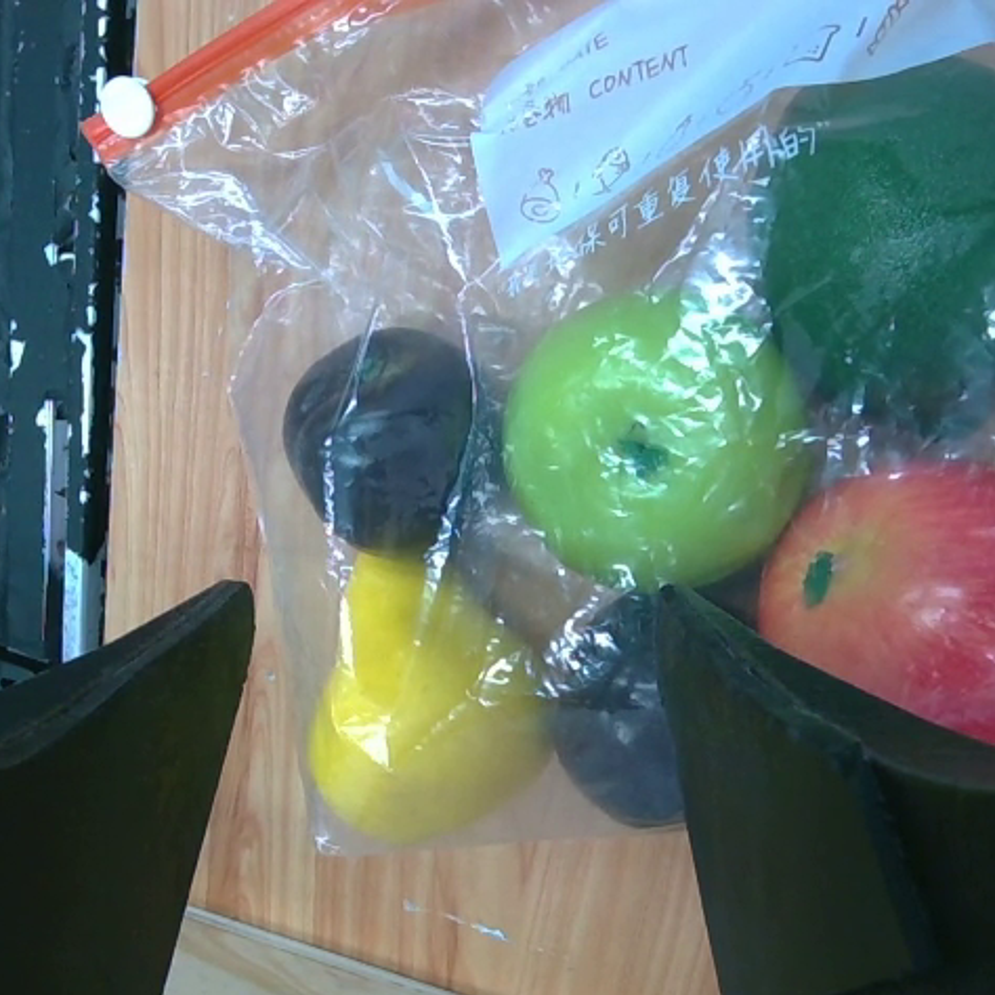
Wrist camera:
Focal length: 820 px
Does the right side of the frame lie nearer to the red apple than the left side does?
yes
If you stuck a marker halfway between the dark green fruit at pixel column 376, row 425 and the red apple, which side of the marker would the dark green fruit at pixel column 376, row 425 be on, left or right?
left
